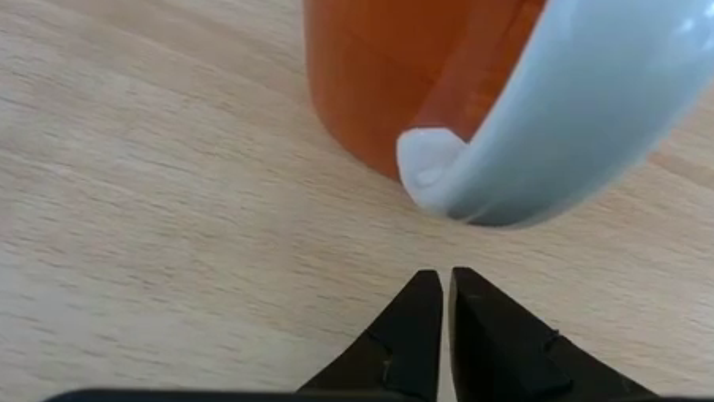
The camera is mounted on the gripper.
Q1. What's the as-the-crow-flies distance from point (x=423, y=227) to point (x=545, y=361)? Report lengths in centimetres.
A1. roughly 7.7 cm

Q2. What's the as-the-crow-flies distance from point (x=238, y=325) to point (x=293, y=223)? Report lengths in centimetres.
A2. roughly 2.9 cm

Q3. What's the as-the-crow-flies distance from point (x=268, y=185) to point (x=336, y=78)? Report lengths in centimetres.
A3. roughly 3.5 cm

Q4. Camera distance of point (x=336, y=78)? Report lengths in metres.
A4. I'd estimate 0.120 m.

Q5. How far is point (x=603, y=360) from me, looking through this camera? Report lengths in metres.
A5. Close to 0.126 m.

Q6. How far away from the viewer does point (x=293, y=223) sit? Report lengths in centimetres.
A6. It's roughly 13.2 cm from the lens.

